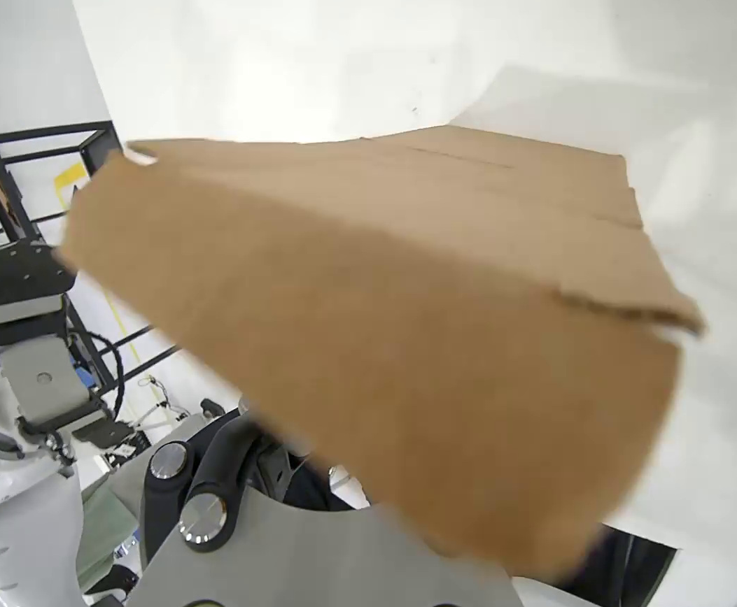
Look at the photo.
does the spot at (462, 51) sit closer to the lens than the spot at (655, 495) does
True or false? true
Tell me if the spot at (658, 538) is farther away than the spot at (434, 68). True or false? true
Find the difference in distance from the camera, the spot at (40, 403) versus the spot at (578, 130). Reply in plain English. The depth of the spot at (40, 403) exceeds that of the spot at (578, 130) by 3.8 cm.
